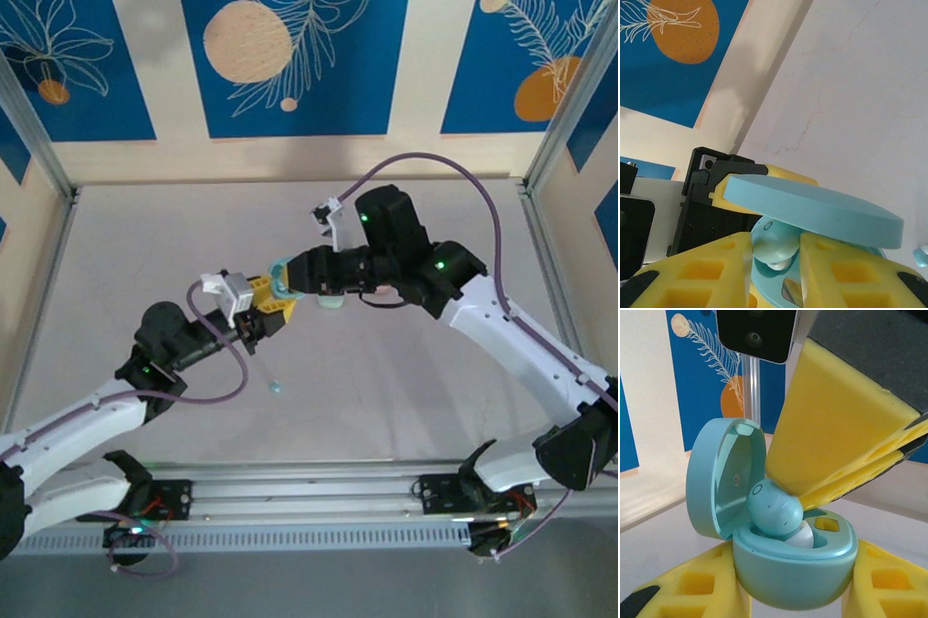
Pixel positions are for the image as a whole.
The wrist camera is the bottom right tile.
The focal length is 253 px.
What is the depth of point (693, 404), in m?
0.675
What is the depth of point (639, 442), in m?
0.570
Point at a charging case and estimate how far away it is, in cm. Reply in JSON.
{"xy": [798, 567], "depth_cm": 6.1}
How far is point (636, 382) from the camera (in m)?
0.538
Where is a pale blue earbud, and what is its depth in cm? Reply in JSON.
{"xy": [774, 512], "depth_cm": 6.9}
